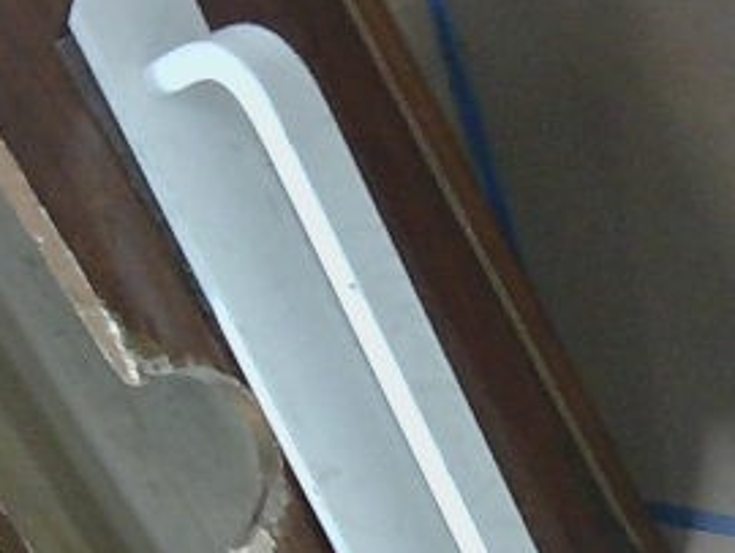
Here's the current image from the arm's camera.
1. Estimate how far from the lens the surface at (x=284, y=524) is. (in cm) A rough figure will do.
Approximately 26 cm.
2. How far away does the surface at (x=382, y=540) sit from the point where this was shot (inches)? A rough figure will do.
Approximately 10 in.
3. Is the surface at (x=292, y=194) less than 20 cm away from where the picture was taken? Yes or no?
no
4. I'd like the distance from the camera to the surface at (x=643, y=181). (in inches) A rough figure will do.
15 in, roughly.
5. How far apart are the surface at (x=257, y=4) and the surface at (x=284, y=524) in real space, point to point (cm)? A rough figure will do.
Looks like 11 cm.
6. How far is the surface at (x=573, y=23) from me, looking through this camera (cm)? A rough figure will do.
That's 37 cm.
